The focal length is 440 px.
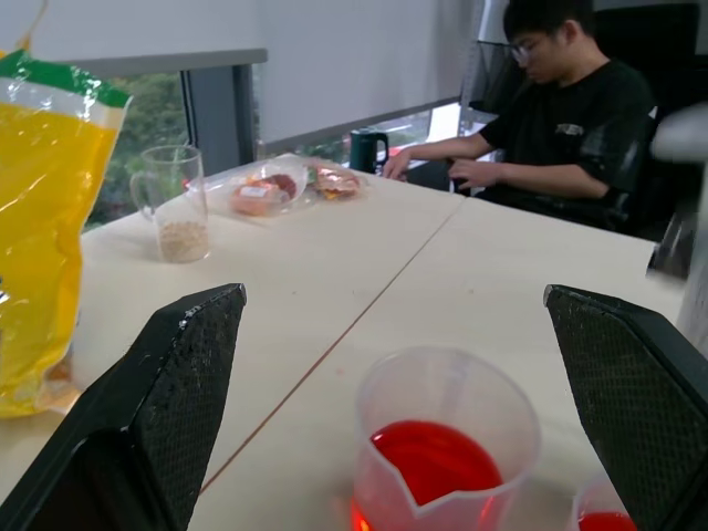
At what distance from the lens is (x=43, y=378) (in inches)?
11.96

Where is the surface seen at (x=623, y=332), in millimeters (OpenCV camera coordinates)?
(46, 11, 74)

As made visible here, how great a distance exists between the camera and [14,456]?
28.8cm

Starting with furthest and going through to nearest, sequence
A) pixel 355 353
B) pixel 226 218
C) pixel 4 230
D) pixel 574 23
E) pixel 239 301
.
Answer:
pixel 574 23 > pixel 226 218 > pixel 355 353 > pixel 4 230 > pixel 239 301

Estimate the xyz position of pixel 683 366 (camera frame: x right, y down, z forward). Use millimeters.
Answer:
(48, 15, 63)

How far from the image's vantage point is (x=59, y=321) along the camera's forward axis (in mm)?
314

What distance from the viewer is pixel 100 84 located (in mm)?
312

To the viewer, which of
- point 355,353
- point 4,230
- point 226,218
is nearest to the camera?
point 4,230

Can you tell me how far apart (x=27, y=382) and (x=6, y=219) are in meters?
0.113

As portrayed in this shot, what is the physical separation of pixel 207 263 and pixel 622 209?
3.275 feet

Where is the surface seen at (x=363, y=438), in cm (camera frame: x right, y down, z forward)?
(0.4, 8.7, 22.1)

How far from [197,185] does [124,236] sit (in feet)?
0.463

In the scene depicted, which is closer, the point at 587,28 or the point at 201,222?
the point at 201,222

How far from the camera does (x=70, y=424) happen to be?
5.7 centimetres

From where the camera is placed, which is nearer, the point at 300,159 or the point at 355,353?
the point at 355,353

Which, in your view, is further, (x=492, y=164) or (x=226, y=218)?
(x=492, y=164)

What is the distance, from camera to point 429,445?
0.866 feet

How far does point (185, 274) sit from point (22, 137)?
21.9 cm

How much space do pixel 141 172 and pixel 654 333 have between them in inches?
19.70

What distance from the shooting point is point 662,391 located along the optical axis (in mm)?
65

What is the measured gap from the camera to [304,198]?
0.653 m

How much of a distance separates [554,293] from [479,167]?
108.1cm

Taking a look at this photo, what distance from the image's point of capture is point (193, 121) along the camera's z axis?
101.9 centimetres
